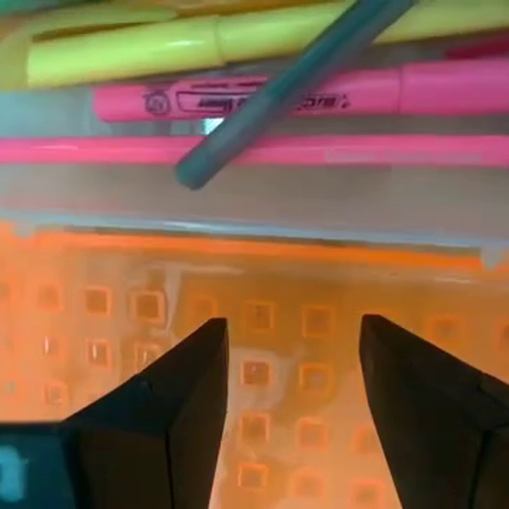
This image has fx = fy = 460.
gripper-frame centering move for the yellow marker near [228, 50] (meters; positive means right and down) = [-0.017, -0.064]
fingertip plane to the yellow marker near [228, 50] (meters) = 0.013
